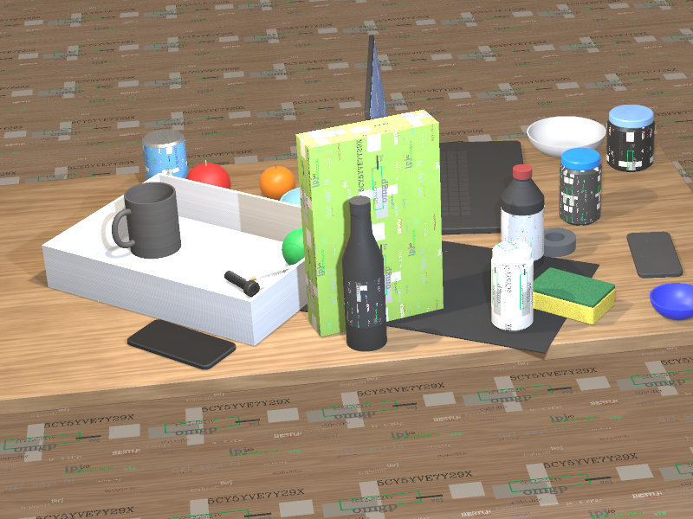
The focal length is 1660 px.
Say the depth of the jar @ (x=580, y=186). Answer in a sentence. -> In camera coordinates, the jar @ (x=580, y=186) has a depth of 8.9 feet.
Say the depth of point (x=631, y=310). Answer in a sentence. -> In camera coordinates, point (x=631, y=310) has a depth of 8.2 feet.
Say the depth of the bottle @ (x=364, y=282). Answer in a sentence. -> In camera coordinates, the bottle @ (x=364, y=282) has a depth of 7.8 feet.
